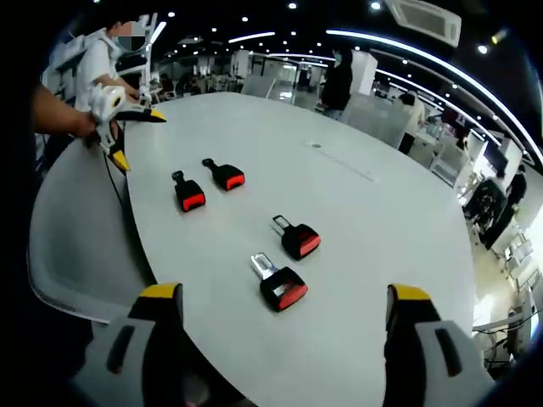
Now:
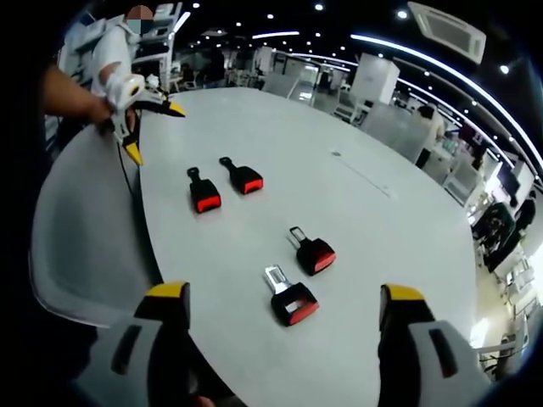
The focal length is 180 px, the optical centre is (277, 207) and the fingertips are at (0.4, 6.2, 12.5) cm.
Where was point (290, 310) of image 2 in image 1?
[278, 294]
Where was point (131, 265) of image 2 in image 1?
[123, 263]
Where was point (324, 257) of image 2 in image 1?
[309, 241]
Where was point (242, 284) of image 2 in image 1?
[230, 274]
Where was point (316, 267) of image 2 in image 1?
[302, 251]
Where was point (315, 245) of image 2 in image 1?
[298, 230]
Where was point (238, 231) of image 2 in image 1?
[223, 225]
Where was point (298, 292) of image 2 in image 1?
[285, 276]
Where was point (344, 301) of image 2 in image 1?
[334, 283]
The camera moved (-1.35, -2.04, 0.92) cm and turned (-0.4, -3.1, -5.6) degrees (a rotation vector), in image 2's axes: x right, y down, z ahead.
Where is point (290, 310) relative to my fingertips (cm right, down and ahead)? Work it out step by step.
Match in image 1: (278, 294)
Lens distortion: too large to triangulate
Depth ≈ 18.8 cm
Right of the camera ≈ 1.5 cm
Down from the camera ≈ 12.3 cm
Offset = (right, down, depth) − fingertips = (1.5, 12.3, 18.8) − (0.4, 6.2, 12.5) = (1.1, 6.1, 6.3) cm
Between the fingers? no
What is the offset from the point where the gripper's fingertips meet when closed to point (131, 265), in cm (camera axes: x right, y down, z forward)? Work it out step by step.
Match in image 1: (123, 263)
Lens distortion: too large to triangulate
Depth ≈ 19.1 cm
Right of the camera ≈ -21.9 cm
Down from the camera ≈ 8.7 cm
Offset = (right, down, depth) − fingertips = (-21.9, 8.7, 19.1) − (0.4, 6.2, 12.5) = (-22.3, 2.5, 6.6) cm
Between the fingers? no
